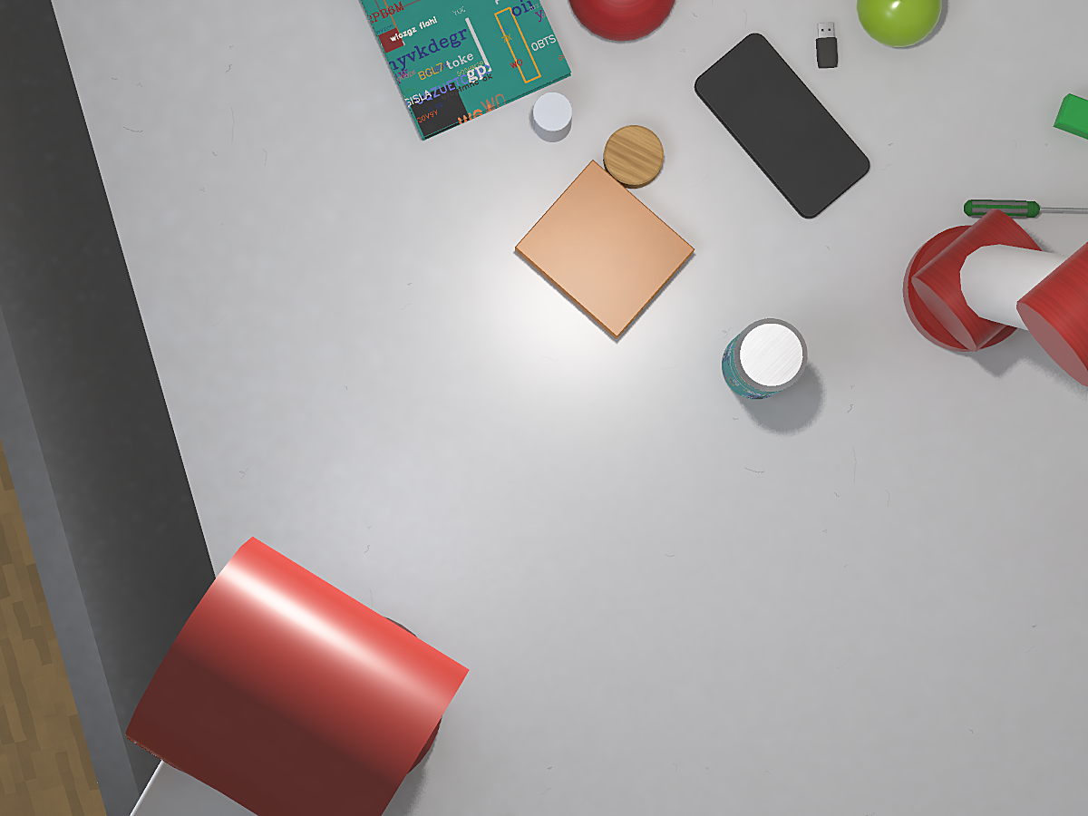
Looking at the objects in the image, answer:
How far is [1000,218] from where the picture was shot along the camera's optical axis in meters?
1.809

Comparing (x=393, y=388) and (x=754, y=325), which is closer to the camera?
(x=754, y=325)

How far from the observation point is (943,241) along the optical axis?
1.887 m

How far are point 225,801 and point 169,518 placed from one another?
72.1 centimetres

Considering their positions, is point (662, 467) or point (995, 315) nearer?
point (995, 315)

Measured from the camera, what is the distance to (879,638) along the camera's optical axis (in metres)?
1.910

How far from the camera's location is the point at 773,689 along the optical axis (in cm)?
190.8

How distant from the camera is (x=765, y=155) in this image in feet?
6.288

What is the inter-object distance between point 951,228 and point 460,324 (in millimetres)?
383

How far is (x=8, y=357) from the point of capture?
137.3 centimetres

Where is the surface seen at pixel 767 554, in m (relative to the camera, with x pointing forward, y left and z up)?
(1.912, -0.172, -0.113)

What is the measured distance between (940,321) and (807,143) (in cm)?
17.7

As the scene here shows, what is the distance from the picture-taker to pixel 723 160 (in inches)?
75.78

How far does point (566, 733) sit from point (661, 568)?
0.146 m

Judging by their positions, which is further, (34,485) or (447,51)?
(447,51)

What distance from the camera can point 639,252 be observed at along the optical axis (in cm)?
189.4

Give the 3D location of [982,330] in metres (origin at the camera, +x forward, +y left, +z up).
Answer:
(1.805, -0.318, 0.056)
